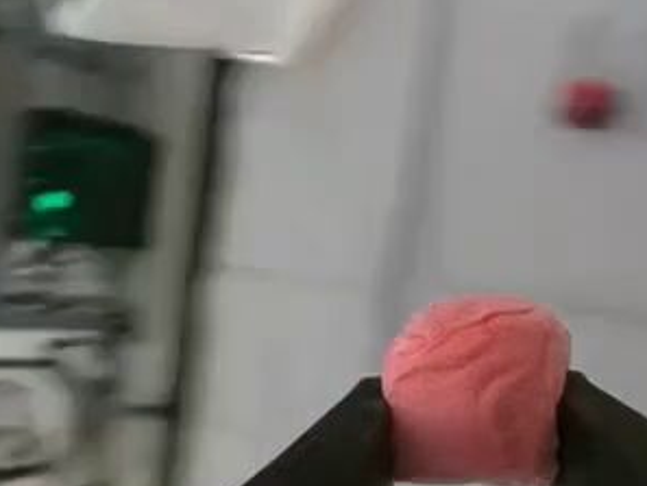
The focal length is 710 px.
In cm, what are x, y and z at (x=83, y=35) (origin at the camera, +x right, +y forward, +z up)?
(-14.0, 44.1, 12.1)

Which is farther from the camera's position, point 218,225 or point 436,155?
point 218,225

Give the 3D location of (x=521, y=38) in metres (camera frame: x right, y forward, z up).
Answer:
(0.090, 0.315, 0.092)

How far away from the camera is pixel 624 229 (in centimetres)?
26.1

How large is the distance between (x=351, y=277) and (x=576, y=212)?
14.9 cm

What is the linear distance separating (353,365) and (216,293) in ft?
0.564

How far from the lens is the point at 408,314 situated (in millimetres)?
355

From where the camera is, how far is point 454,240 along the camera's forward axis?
33.5 cm

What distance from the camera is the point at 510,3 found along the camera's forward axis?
322 mm

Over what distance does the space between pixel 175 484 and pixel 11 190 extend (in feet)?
5.005

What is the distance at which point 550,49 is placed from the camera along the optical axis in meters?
0.301

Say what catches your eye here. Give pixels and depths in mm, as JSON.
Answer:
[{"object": "small pink toy fruit", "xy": [475, 391], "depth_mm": 94}]

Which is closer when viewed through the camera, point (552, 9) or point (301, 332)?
point (552, 9)

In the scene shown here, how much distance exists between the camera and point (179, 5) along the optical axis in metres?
0.411

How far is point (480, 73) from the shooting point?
1.092ft

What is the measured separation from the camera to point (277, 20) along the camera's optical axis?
0.442m

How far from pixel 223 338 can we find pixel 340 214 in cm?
15.6

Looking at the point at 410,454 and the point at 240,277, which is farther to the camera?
the point at 240,277
